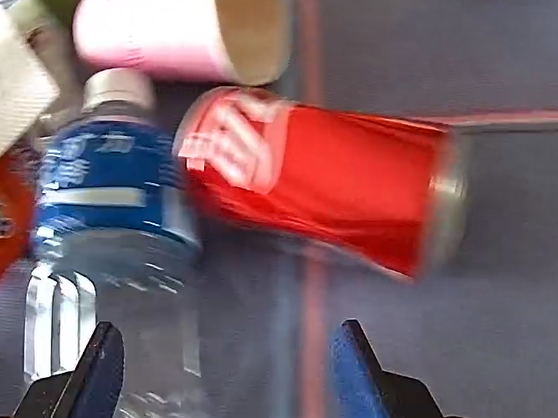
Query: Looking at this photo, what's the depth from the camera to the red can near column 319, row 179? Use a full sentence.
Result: The depth of the red can near column 319, row 179 is 16.0 cm.
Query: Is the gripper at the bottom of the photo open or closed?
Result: The gripper is open.
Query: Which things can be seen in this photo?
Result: A red can, a clear bottle with a blue label, a pink and white cup, some partly visible items at the left edge, and the gripper's fingers are in view.
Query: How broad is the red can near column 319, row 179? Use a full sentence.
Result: From the image, the width of the red can near column 319, row 179 is estimated at 4.3 cm.
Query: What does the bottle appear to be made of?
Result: Clear plastic
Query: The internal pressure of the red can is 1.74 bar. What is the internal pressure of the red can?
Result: The red can's internal pressure is 1.74 bar.
